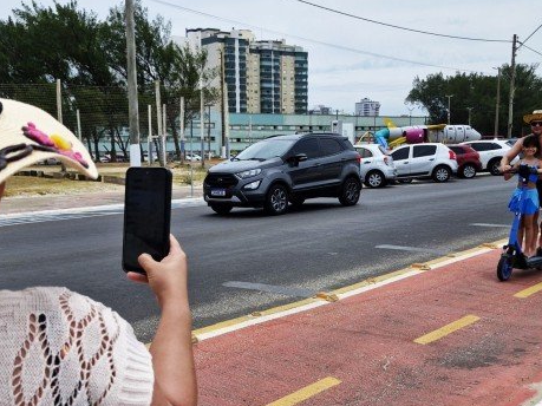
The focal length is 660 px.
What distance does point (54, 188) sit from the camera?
22.3 metres

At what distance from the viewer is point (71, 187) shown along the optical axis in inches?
918

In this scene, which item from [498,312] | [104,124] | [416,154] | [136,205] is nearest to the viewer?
[136,205]

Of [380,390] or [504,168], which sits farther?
[504,168]

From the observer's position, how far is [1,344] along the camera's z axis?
0.99 metres

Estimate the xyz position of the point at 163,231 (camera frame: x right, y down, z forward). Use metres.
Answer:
(-0.23, 0.06, 1.39)

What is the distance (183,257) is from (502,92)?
82968 mm

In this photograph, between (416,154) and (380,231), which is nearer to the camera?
(380,231)

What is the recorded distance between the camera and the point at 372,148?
24489 millimetres

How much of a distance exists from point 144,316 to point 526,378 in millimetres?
3230

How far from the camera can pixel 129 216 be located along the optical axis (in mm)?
1430

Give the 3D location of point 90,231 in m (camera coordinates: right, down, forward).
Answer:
(-3.32, 0.53, 12.09)

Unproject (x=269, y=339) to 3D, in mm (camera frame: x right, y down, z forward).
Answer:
(-9, 1049, 5045)

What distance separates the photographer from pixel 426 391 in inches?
160

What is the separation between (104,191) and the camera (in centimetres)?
2206

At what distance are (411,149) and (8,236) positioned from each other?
19.1 metres

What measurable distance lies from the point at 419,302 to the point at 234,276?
229cm

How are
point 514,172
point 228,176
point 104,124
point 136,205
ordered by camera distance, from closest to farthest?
point 136,205 → point 514,172 → point 228,176 → point 104,124

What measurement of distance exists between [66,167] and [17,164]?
10.1 inches

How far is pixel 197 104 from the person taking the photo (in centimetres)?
4640

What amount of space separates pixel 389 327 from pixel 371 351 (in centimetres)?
65

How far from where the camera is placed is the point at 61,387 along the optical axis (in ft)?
3.34
